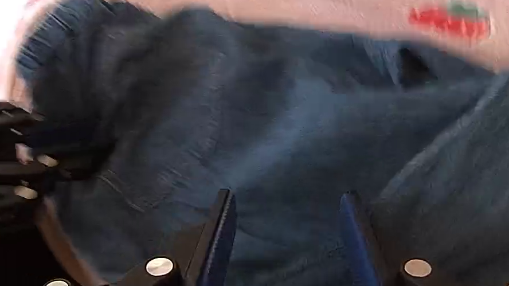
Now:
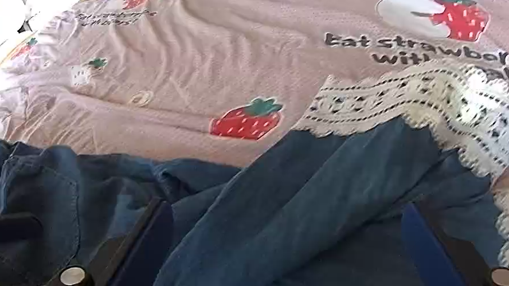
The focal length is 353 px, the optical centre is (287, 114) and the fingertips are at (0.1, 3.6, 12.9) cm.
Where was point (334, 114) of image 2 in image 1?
out of view
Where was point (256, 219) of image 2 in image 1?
out of view
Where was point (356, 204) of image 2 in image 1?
out of view
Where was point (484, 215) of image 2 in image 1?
out of view
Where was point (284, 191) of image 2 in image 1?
out of view
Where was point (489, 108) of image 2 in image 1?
out of view
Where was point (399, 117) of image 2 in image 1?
out of view
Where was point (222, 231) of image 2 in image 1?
[494, 139]
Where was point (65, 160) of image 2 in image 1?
[204, 26]
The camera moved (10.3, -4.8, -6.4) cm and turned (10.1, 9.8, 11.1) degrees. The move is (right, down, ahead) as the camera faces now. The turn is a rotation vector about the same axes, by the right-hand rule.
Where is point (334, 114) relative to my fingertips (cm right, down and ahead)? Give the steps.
Same point in image 1: out of view, so can't triangulate
Depth ≈ 27.5 cm
Right of the camera = (x - centre x) * depth / focal length = (334 - 287) * 27.5 / 353 = 3.7 cm
Down from the camera = (y - centre y) * depth / focal length = (114 - 114) * 27.5 / 353 = 0.0 cm
Offset = (right, down, depth) - fingertips = (3.7, 0.0, 27.5) - (0.1, 3.6, 12.9) = (3.6, -3.6, 14.6) cm
Is that point where the fingertips would close? no
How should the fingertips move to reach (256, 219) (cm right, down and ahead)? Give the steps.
Same point in image 1: out of view, so can't triangulate
Depth ≈ 20.3 cm
Right of the camera ≈ -1.9 cm
Down from the camera ≈ 6.3 cm
Offset = (right, down, depth) - fingertips = (-1.9, 6.3, 20.3) - (0.1, 3.6, 12.9) = (-2.0, 2.7, 7.4) cm
Is that point where the fingertips would close? no
